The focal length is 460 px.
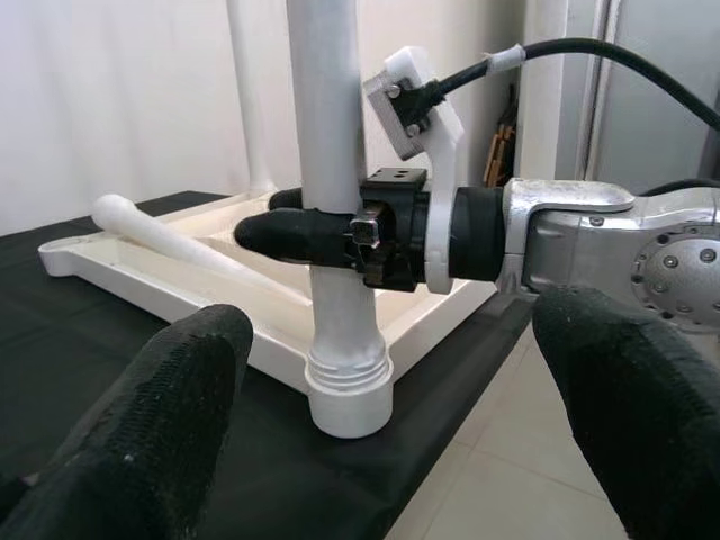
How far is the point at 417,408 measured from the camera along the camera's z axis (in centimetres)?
29.9

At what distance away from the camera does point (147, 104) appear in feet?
2.688

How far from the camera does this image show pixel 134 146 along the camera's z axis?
2.678 feet

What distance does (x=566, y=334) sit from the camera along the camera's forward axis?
0.286ft

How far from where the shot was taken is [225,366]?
8.5 centimetres

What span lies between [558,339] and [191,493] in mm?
70

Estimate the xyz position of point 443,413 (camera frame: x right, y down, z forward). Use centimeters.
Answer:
(5.2, 9.3, 29.4)

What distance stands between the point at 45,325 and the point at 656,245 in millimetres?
475

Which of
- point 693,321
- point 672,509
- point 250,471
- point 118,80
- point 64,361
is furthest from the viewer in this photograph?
point 118,80

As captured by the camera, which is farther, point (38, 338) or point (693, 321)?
point (38, 338)

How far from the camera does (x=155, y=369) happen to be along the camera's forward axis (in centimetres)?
7.1

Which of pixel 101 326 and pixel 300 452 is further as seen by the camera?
pixel 101 326

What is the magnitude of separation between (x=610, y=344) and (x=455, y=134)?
0.501 feet

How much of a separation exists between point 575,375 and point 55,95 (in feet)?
2.840

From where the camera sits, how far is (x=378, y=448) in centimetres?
26.9

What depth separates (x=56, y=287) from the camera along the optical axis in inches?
19.74

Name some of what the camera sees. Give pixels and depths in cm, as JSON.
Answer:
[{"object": "socket", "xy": [348, 394], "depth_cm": 26.0}]

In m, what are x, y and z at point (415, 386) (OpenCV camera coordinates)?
(0.037, 0.082, 0.321)
